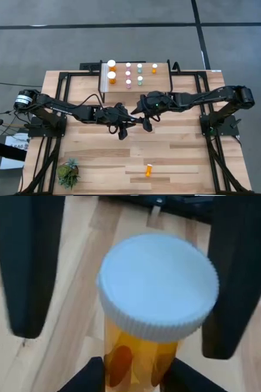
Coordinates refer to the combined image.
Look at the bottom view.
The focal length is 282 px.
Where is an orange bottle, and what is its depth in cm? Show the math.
Pixel: (158, 292)
Opposite edges: (98, 281), (180, 340)
Size in the image = sqrt((180 - 98)**2 + (340 - 281)**2) = 101 px
Actual size ~ 2.1 cm
Depth = focal length * actual size / size in the image = 282 * 2.1 / 101 = 5.9 cm
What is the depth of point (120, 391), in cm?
9.6
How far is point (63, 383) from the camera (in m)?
0.269
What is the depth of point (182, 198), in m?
0.486
